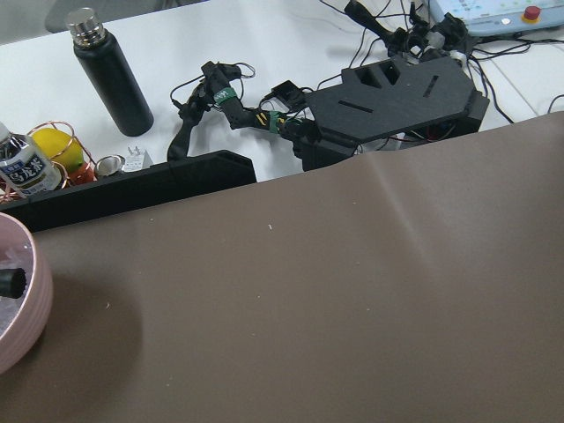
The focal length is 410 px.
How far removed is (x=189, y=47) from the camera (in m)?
0.964

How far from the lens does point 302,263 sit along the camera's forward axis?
19.39 inches

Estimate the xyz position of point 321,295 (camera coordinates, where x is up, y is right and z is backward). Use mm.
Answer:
(-93, 44, -469)

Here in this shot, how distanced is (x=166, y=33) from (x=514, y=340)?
972mm

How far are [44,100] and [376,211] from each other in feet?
2.520

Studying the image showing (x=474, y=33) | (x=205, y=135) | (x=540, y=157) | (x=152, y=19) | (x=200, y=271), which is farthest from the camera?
(x=152, y=19)

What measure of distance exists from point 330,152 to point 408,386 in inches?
12.63

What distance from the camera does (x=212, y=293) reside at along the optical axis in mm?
481

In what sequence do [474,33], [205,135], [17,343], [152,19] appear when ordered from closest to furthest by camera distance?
[17,343]
[205,135]
[474,33]
[152,19]

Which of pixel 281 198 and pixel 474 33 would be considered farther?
pixel 474 33

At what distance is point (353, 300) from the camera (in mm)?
462

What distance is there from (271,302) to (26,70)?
874 mm

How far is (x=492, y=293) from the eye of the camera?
45.2cm

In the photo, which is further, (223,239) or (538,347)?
(223,239)

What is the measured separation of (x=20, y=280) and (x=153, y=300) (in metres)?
0.139

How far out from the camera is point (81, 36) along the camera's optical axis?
644 mm

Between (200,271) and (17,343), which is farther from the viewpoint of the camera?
(200,271)

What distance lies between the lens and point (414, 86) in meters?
0.625

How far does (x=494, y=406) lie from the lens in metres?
0.391

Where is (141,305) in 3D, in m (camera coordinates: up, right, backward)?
(-0.107, -0.166, -0.482)

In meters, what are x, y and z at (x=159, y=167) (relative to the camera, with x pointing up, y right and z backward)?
(0.061, -0.161, -0.541)

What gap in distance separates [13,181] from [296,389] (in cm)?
45.9

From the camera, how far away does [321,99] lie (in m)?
0.626
